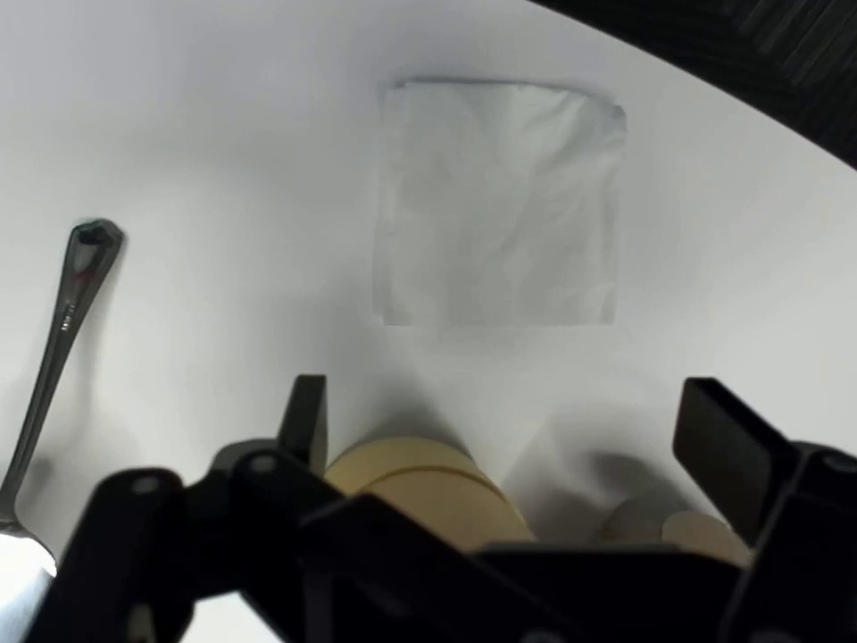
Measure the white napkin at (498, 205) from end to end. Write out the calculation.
Actual span ≈ 10.8 cm
Opposite edges: (492, 325), (506, 83)
Apparent span = √((506 − 492)² + (325 − 83)²) = 242 px
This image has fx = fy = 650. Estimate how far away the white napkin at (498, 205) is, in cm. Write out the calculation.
Distance = focal length × actual span / apparent span = 650 × 10.8 / 242 = 29.0 cm
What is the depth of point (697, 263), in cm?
31.5
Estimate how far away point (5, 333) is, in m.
0.279
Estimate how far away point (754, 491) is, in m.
0.125
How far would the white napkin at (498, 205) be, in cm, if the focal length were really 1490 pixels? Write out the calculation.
Distance = focal length × actual span / apparent span = 1490 × 10.8 / 242 = 66.5 cm
